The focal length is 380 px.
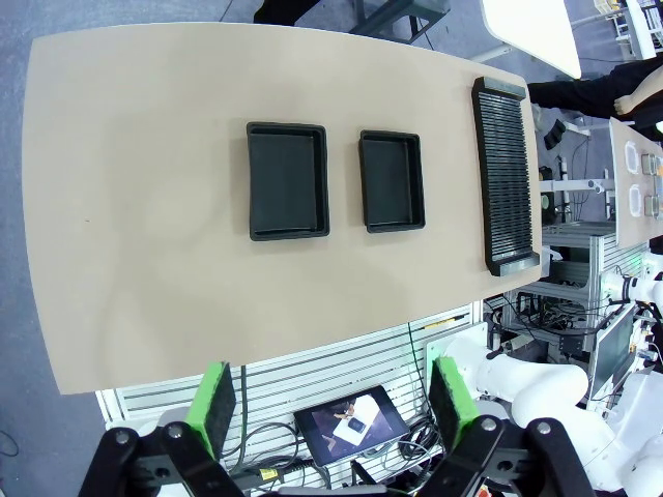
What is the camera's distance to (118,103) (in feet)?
1.596

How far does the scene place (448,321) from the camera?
100.9cm

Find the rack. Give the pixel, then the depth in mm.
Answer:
[505,176], 852 mm

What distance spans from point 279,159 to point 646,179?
6.748 ft

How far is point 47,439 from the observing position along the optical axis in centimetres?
112.3

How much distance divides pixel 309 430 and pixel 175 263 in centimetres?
49.2

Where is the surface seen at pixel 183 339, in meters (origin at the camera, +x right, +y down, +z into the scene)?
(-0.241, 0.140, 0.569)

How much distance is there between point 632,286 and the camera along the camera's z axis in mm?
1390

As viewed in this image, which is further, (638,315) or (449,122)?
(638,315)

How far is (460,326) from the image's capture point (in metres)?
1.034

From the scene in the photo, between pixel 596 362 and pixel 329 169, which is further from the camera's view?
pixel 596 362

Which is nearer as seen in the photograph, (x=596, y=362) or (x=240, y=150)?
(x=240, y=150)

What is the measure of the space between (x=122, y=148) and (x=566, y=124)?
305.0 cm

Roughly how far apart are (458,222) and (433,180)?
4.60 inches

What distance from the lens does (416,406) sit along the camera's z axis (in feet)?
3.250

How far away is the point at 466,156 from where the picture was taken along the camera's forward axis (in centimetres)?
81.1

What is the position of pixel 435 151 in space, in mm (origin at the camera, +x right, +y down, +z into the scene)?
(224, -220, 767)

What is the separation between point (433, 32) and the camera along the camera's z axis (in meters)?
1.849
